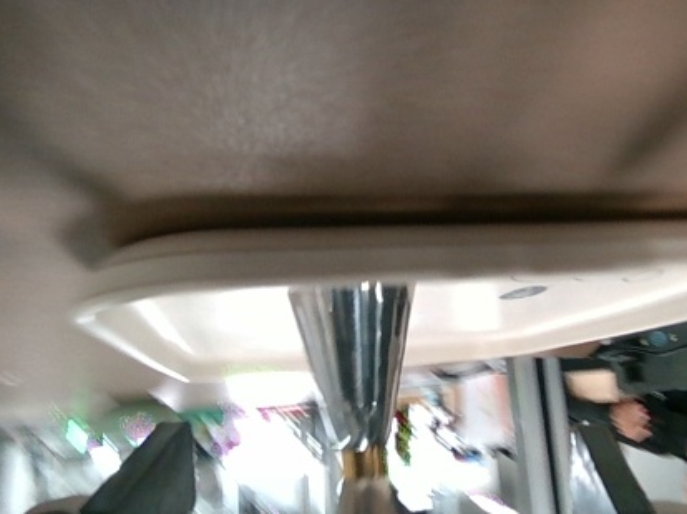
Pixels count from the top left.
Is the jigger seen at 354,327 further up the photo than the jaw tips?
yes
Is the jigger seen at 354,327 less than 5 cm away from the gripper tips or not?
yes
